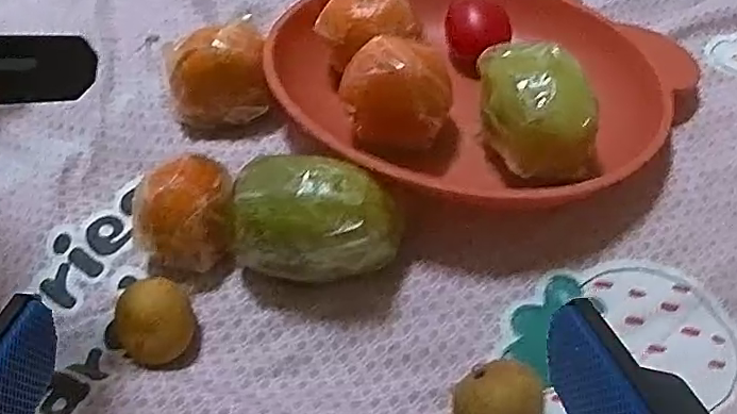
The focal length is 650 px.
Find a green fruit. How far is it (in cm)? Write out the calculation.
Location: (310, 218)
Edge pixels: (235, 219), (401, 219)
Size in pixels = 401 - 235 = 166 px
True size ≈ 5.0 cm
Depth = focal length × true size / size in pixels = 650 × 5.0 / 166 = 19.6 cm
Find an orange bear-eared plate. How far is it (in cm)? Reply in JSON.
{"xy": [640, 75], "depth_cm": 22.2}
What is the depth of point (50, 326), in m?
0.113
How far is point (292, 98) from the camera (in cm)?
24.2
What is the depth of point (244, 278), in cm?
21.3
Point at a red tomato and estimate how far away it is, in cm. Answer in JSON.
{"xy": [475, 21], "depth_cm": 25.8}
